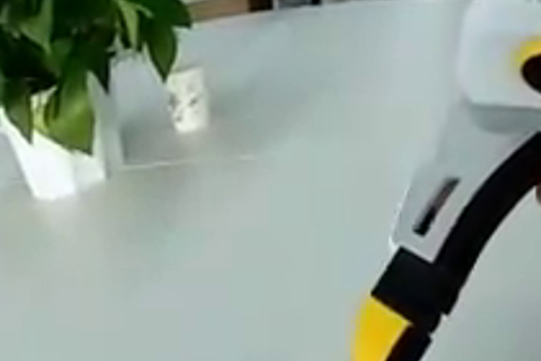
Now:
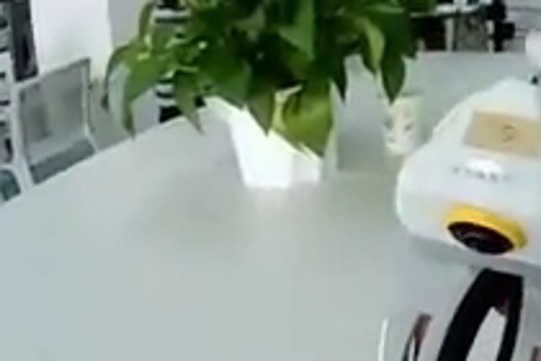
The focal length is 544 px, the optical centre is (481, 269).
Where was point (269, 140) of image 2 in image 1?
[37, 147]
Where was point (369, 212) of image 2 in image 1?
[147, 207]
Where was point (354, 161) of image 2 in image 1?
[142, 149]
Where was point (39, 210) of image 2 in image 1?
out of view
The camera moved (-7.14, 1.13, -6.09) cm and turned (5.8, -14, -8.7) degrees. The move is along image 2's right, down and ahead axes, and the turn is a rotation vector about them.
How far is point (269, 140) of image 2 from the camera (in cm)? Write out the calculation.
Same point in image 1: (37, 147)
Lens distortion: too large to triangulate
Estimated depth: about 61.1 cm
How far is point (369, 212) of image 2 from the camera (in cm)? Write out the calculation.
Same point in image 1: (147, 207)
Lens distortion: too large to triangulate
Estimated depth: about 57.5 cm
